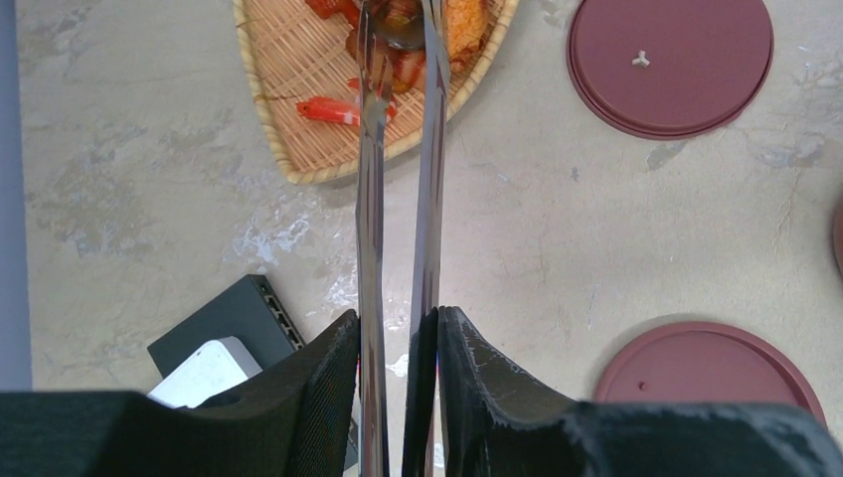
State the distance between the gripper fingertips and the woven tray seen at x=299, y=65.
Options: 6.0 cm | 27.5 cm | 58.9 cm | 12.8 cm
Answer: 27.5 cm
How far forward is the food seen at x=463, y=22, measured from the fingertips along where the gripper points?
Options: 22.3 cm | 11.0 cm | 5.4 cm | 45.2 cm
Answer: 22.3 cm
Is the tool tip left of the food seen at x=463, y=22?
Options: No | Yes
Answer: Yes
